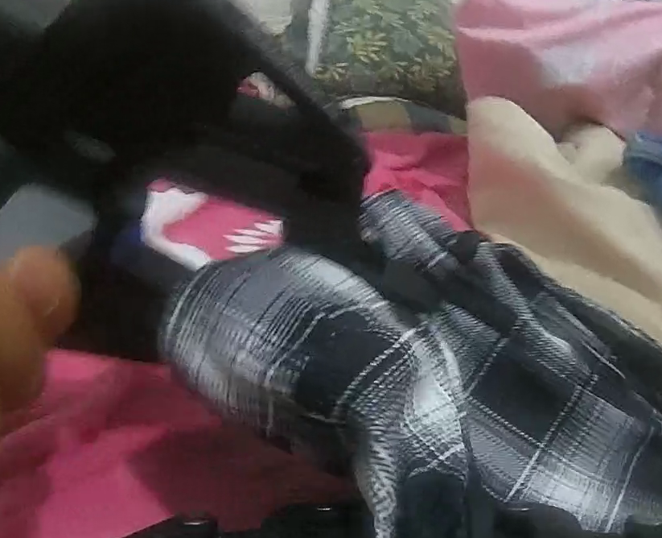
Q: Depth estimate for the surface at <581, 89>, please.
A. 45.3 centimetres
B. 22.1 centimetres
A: A. 45.3 centimetres
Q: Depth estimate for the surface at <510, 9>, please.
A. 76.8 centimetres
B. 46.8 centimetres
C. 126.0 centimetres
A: B. 46.8 centimetres
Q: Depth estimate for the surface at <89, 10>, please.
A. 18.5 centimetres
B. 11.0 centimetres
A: B. 11.0 centimetres
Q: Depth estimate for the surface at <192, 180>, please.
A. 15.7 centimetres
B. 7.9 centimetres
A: A. 15.7 centimetres
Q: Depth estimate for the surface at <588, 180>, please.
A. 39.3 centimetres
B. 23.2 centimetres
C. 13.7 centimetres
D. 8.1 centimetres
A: A. 39.3 centimetres
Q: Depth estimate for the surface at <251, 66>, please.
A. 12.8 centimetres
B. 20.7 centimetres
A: A. 12.8 centimetres
